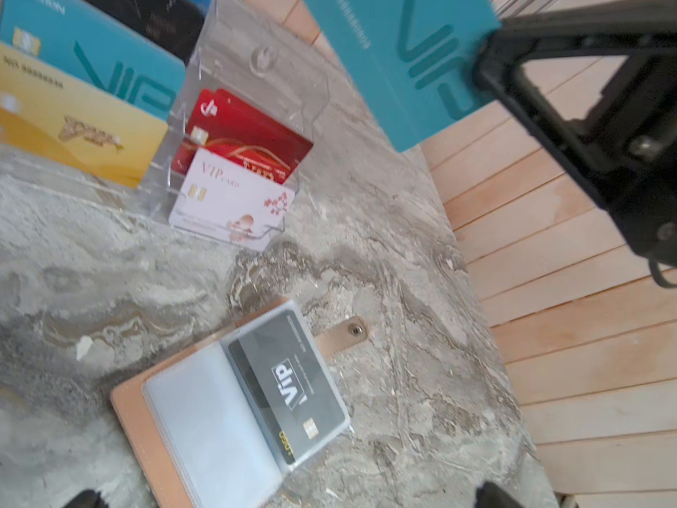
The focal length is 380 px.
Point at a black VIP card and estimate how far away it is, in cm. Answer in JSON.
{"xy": [273, 357], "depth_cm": 26.3}
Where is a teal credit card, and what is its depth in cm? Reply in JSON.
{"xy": [400, 4], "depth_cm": 13.8}
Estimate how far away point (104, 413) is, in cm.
20.3
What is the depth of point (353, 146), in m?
0.51
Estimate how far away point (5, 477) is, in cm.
16.7
